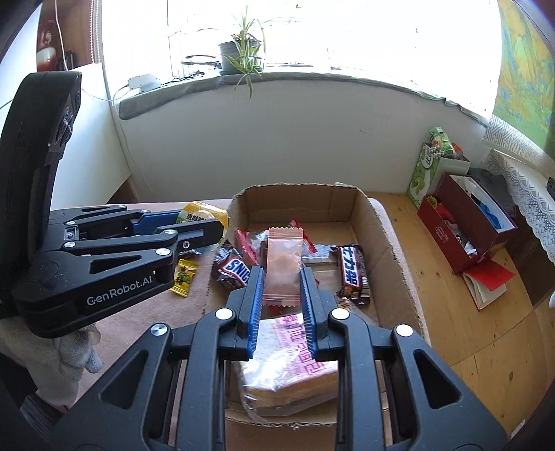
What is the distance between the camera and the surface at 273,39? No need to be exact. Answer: About 95 cm.
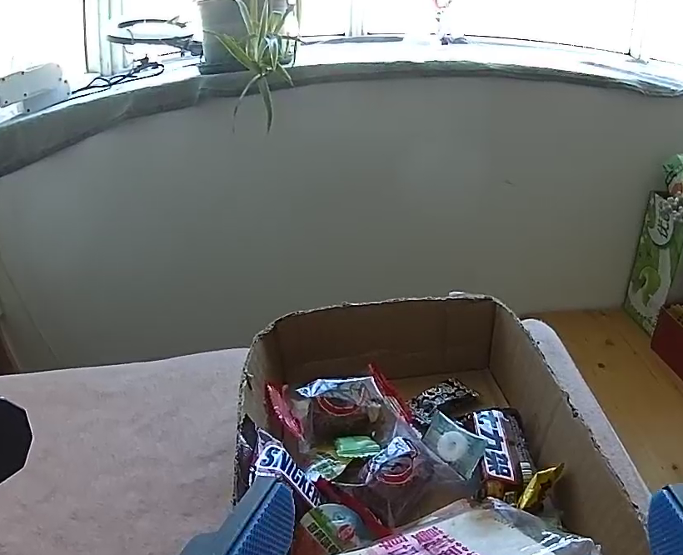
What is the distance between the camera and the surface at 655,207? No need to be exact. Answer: About 75 cm.
